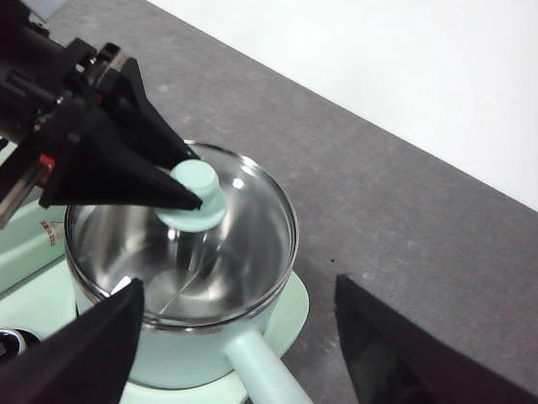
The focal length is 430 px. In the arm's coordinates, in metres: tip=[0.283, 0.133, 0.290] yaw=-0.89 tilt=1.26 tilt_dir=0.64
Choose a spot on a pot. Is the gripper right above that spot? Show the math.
Pot: at (202, 325)
Going straight down, the gripper lands: below the image
Error right in the image ≈ -0.006 m
Error up in the image ≈ 0.066 m
Image right, in the arm's axes = (cos(yaw), sin(yaw)) = (cos(-0.89), sin(-0.89)) = (0.629, -0.777)
Image up, in the arm's axes = (-sin(yaw), cos(yaw)) = (0.777, 0.629)
Move = error right * image right + error up * image up = -0.006 * (0.629, -0.777) + 0.066 * (0.777, 0.629) = (0.048, 0.046) m
New position = tip + move = (0.283, 0.133) + (0.048, 0.046) = (0.331, 0.179) m
Distance to move = sqrt(0.048^2 + 0.046^2) = 0.066 m
Lined up (within 0.02 m)? 0.066 >= 0.02, so no
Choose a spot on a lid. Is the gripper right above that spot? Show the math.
Lid: at (112, 236)
Going straight down, the gripper lands: below the image
Error right in the image ≈ -0.077 m
Error up in the image ≈ 0.155 m
Image right, in the arm's axes = (cos(yaw), sin(yaw)) = (cos(-0.89), sin(-0.89)) = (0.629, -0.777)
Image up, in the arm's axes = (-sin(yaw), cos(yaw)) = (0.777, 0.629)
Move = error right * image right + error up * image up = -0.077 * (0.629, -0.777) + 0.155 * (0.777, 0.629) = (0.072, 0.157) m
New position = tip + move = (0.283, 0.133) + (0.072, 0.157) = (0.355, 0.290) m
Distance to move = sqrt(0.072^2 + 0.157^2) = 0.173 m
Lined up (within 0.02 m)? 0.173 >= 0.02, so no
